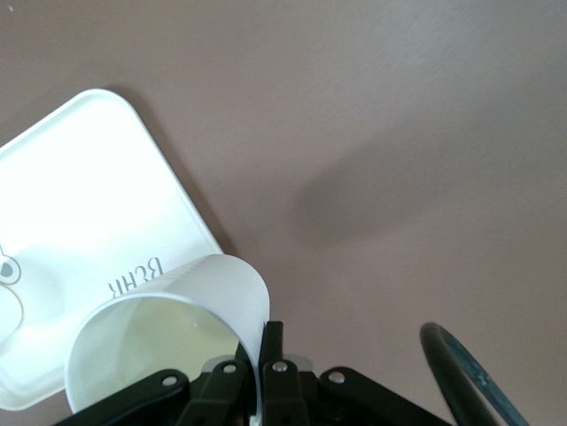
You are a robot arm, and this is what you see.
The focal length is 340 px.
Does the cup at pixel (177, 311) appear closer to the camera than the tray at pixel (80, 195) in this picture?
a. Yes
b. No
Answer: a.
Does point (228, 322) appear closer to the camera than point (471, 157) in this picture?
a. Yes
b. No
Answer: a.
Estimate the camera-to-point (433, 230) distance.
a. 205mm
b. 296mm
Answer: b.
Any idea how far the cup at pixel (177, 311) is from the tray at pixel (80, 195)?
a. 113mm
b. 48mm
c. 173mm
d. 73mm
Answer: c.
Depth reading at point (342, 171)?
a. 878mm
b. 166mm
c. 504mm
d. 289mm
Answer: d.
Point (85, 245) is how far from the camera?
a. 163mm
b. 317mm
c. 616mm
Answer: b.
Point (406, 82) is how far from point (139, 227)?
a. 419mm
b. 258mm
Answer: b.
